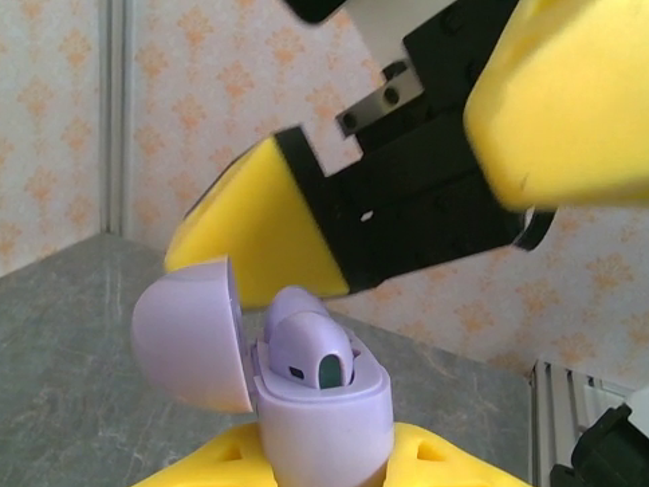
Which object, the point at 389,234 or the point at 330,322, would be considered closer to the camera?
the point at 330,322

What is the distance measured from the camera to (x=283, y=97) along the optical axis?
0.757 metres

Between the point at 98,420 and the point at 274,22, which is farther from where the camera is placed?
the point at 274,22

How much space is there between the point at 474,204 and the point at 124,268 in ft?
2.328

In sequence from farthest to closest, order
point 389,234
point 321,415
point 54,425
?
point 54,425
point 389,234
point 321,415

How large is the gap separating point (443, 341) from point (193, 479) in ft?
2.498

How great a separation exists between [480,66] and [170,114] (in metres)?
0.757

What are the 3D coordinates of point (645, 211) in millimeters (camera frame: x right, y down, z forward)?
(395, -40, 648)

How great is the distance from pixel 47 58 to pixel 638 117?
0.802 m

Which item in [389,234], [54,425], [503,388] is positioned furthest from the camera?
[503,388]

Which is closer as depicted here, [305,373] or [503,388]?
[305,373]

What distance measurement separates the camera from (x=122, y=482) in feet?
1.482

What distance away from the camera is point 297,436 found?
71mm

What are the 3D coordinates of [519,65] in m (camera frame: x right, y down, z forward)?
(0.026, -0.024, 0.071)

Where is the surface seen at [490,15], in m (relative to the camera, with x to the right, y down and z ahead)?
(0.042, -0.058, 0.135)

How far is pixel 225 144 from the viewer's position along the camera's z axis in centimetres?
81.2

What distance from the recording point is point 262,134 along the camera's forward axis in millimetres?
788

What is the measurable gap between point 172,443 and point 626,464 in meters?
0.396

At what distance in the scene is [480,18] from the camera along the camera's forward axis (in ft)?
0.450

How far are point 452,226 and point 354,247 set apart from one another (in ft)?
0.115

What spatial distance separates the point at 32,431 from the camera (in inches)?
19.00

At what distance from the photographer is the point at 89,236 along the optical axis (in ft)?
2.808

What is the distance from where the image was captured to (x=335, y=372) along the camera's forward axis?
0.074 metres
